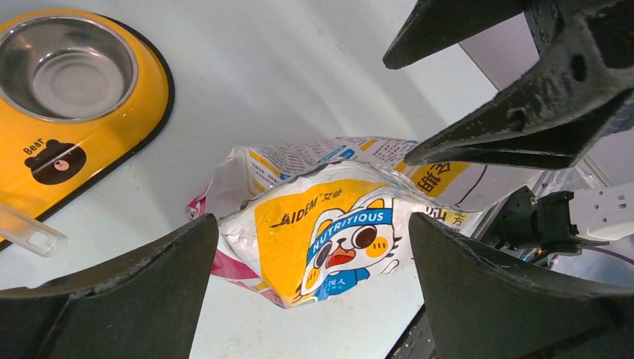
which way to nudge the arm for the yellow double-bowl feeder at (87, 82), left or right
Left

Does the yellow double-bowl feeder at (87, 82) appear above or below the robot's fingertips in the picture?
Above

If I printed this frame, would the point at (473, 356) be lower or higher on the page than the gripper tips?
Lower

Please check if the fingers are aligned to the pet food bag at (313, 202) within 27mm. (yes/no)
No

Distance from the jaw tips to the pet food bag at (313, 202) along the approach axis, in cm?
4.5cm

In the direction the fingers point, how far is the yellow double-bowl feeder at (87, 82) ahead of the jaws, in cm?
27.3cm

